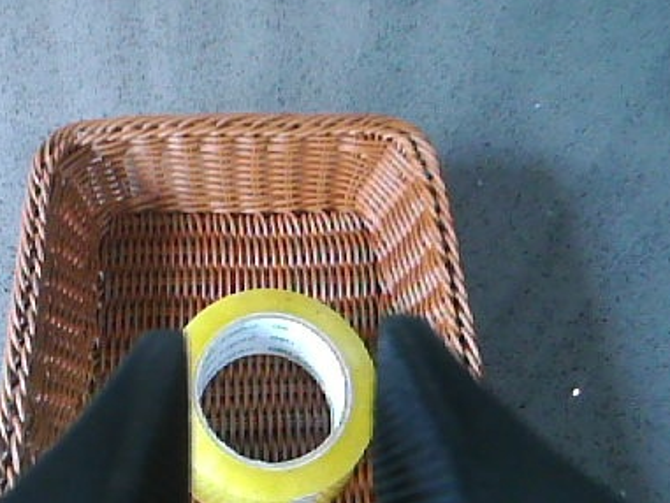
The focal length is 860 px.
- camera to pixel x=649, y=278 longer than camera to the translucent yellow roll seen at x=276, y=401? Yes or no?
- yes
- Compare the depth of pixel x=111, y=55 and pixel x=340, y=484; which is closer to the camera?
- pixel x=340, y=484
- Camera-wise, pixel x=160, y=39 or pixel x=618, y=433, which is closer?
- pixel x=618, y=433
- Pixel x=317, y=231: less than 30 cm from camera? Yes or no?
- no
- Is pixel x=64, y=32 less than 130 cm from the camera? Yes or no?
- yes
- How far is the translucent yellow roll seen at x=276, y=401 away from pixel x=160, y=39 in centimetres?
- 29.7 cm
